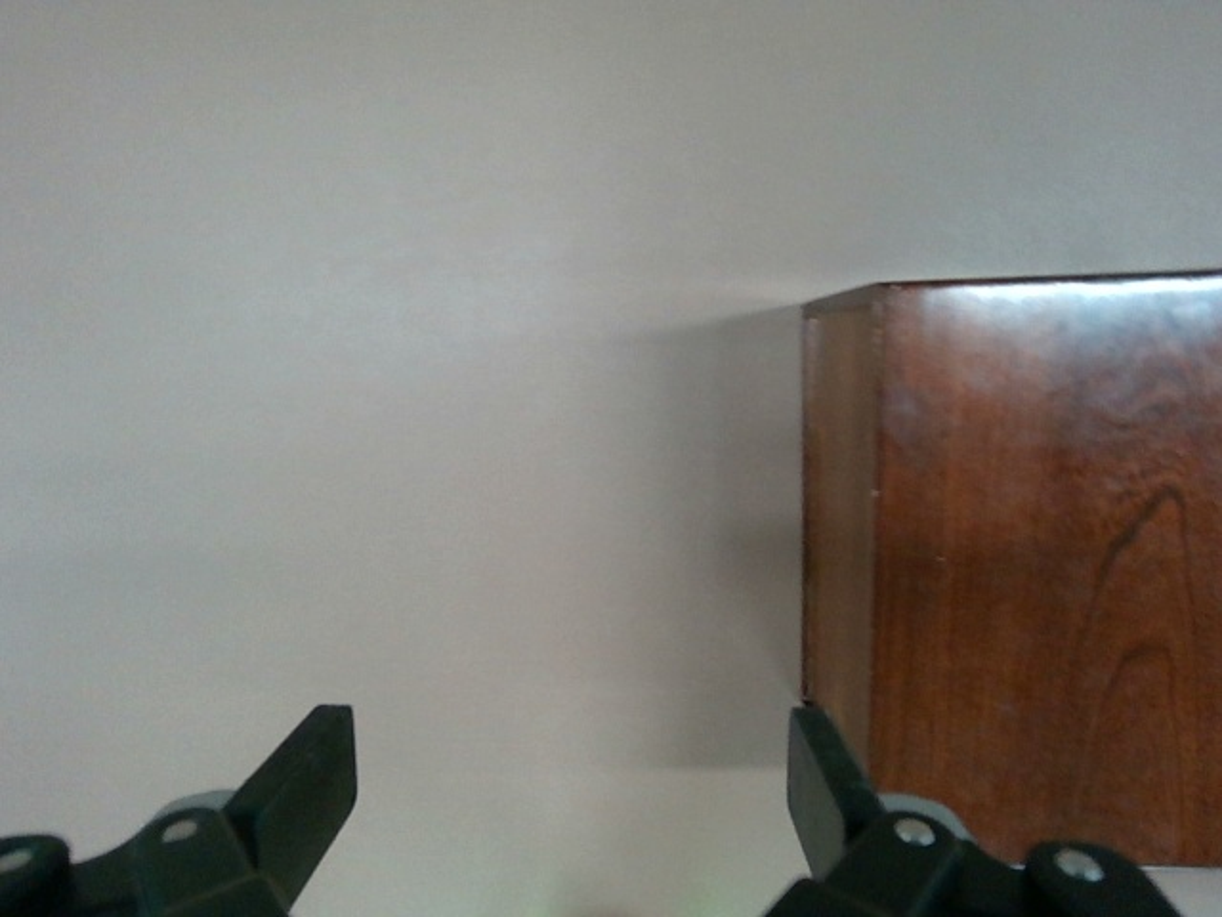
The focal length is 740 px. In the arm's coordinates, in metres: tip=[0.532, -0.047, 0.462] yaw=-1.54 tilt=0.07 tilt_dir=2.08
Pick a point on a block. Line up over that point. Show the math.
Block: at (1012, 449)
Where the gripper would land: (641, 473)
Offset right in the image: about 0.209 m
Offset up in the image: about 0.039 m
Image right, in the arm's axes = (cos(yaw), sin(yaw)) = (cos(-1.54), sin(-1.54)) = (0.031, -1.000)
Image up, in the arm's axes = (-sin(yaw), cos(yaw)) = (1.000, 0.031)
Move = offset right * image right + offset up * image up = 0.209 * (0.031, -1.000) + 0.039 * (1.000, 0.031) = (0.045, -0.208) m
Target = tip + move = (0.532, -0.047) + (0.045, -0.208) = (0.577, -0.255) m
Length of the move = sqrt(0.045^2 + (-0.208)^2) = 0.213 m
Lined up already (within 0.02 m)? 0.213 >= 0.02, so no
